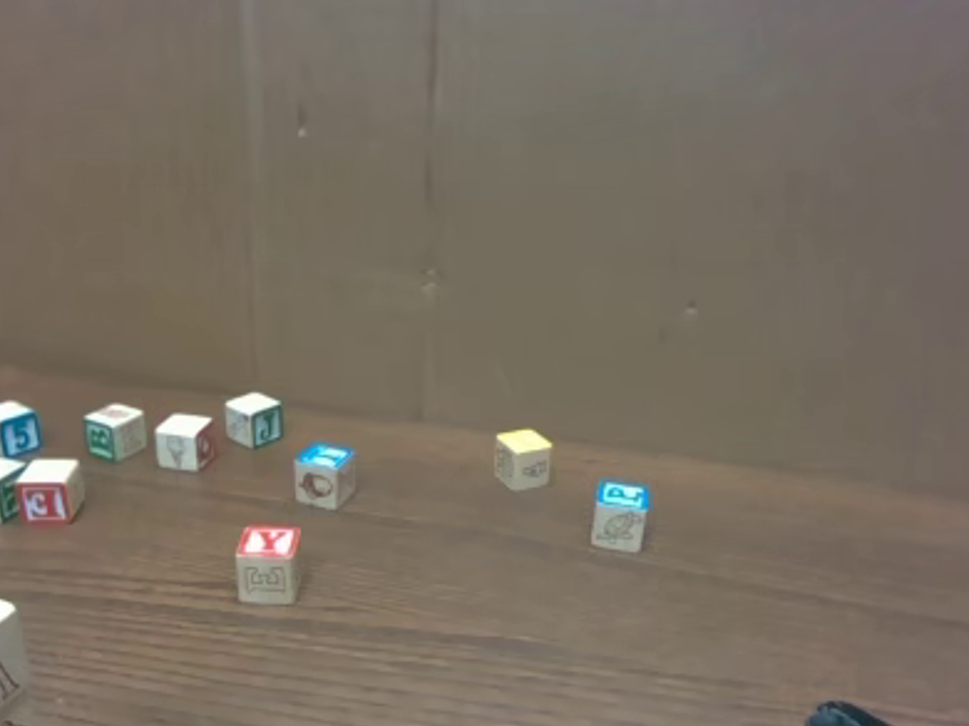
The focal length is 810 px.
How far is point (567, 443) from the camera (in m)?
0.624
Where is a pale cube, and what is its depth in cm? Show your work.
Position in the image: (324, 468)
Edge pixels: (325, 443), (325, 508)
Size in the image = 508 - 443 = 65 px
Real size ≈ 4.1 cm
Distance from the camera = focal length × real size / size in the image = 810 × 4.1 / 65 = 51.1 cm
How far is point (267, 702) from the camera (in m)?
0.362
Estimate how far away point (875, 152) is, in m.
0.488
